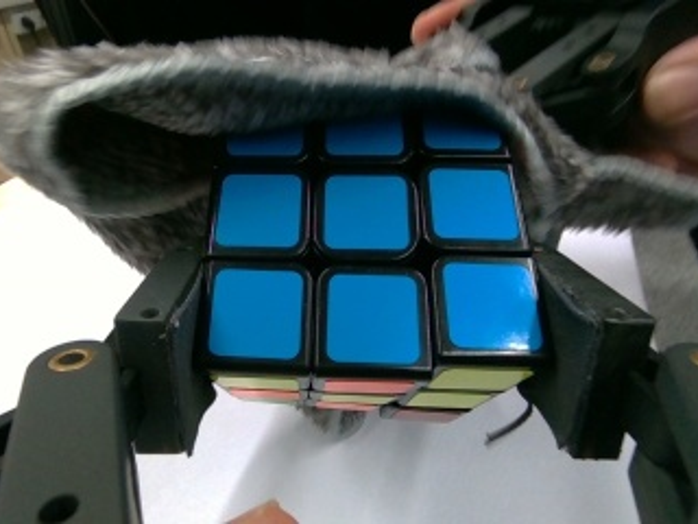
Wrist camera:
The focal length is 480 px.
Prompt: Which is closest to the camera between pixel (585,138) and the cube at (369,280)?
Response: the cube at (369,280)

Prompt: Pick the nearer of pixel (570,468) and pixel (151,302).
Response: pixel (151,302)

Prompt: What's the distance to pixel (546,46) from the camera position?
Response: around 17.6cm

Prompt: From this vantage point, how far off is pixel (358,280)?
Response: around 8.7cm

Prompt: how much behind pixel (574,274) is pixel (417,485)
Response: around 12.0cm

